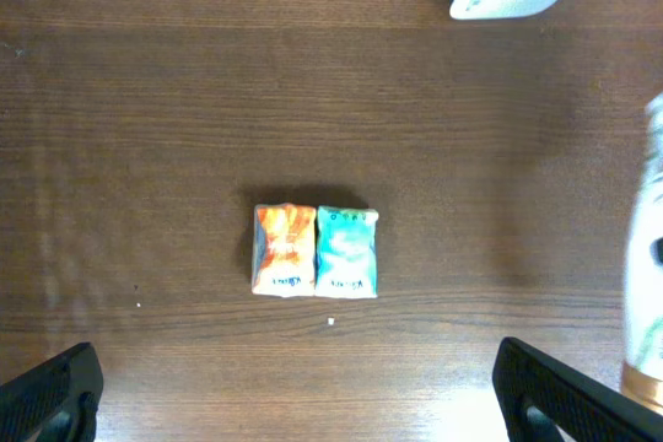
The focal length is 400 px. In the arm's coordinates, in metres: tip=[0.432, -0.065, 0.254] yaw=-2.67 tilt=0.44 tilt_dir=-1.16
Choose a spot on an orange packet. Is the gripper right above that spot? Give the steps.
Orange packet: at (284, 235)
Going straight down, the gripper lands at: (291, 257)
Error right in the picture ~ -0.006 m
Error up in the picture ~ 0.019 m
Picture right, in the arm's axes = (cos(yaw), sin(yaw)) = (cos(-2.67), sin(-2.67)) = (-0.891, -0.454)
Picture up, in the arm's axes = (-sin(yaw), cos(yaw)) = (0.454, -0.891)
Move = error right * picture right + error up * picture up = -0.006 * (-0.891, -0.454) + 0.019 * (0.454, -0.891) = (0.014, -0.014) m
Goal = tip + move = (0.432, -0.065) + (0.014, -0.014) = (0.446, -0.079) m
Distance to move = sqrt(0.014**2 + (-0.014)**2) = 0.01980 m
Lined up (within 0.02 m)? 0.01980 < 0.02, so yes
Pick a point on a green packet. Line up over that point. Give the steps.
Green packet: at (346, 225)
Going straight down, the gripper lands at: (291, 257)
Error right in the picture ~ 0.044 m
Error up in the picture ~ 0.028 m
Picture right, in the arm's axes = (cos(yaw), sin(yaw)) = (cos(-2.67), sin(-2.67)) = (-0.891, -0.454)
Picture up, in the arm's axes = (-sin(yaw), cos(yaw)) = (0.454, -0.891)
Move = error right * picture right + error up * picture up = 0.044 * (-0.891, -0.454) + 0.028 * (0.454, -0.891) = (-0.026, -0.045) m
Goal = tip + move = (0.432, -0.065) + (-0.026, -0.045) = (0.406, -0.110) m
Distance to move = sqrt((-0.026)**2 + (-0.045)**2) = 0.052 m
Lined up already (within 0.02 m)? 0.052 >= 0.02, so no
